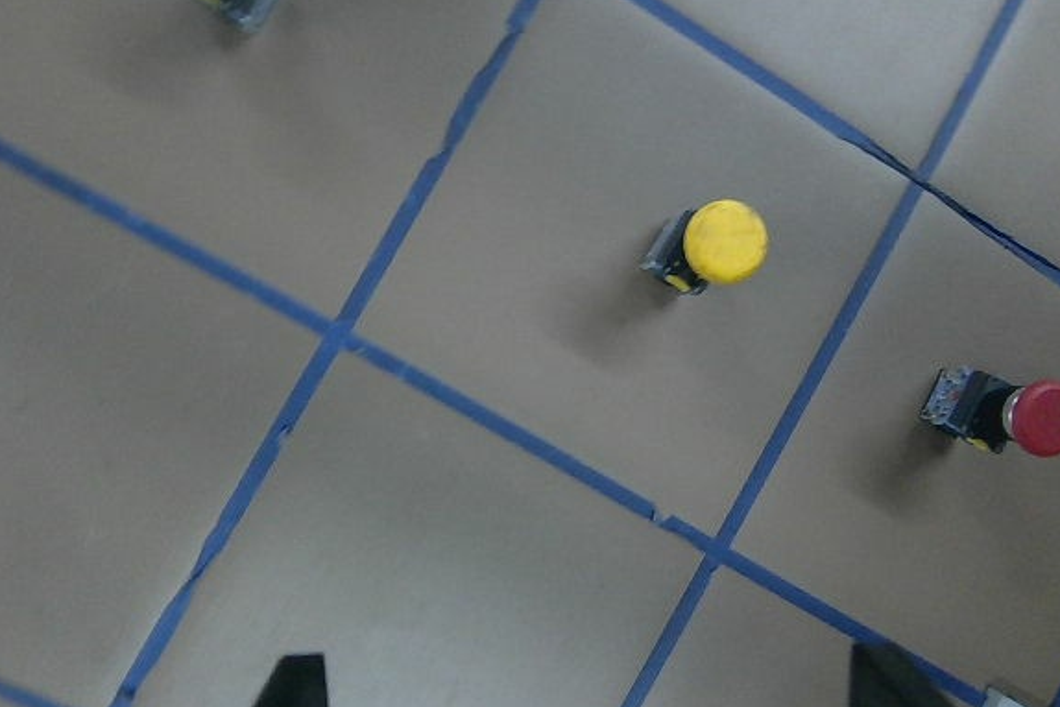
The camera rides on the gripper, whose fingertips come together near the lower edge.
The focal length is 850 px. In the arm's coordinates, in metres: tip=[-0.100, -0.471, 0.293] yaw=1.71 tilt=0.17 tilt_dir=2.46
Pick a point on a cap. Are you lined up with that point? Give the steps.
Cap: pixel (726, 239)
Going straight down, the gripper lands at: (476, 480)
Gap right in the image ≈ 0.109 m
Gap up in the image ≈ 0.117 m
Image right, in the arm's axes = (cos(yaw), sin(yaw)) = (cos(1.71), sin(1.71)) = (-0.139, 0.990)
Image up, in the arm's axes = (-sin(yaw), cos(yaw)) = (-0.990, -0.139)
Move = gap right × image right + gap up × image up = 0.109 × (-0.139, 0.990) + 0.117 × (-0.990, -0.139) = (-0.131, 0.092) m
Goal = tip + move = (-0.100, -0.471) + (-0.131, 0.092) = (-0.231, -0.379) m
Distance to move = √((-0.131)² + 0.092²) = 0.160 m
Lined up (within 0.02 m)? 0.160 ≥ 0.02, so no
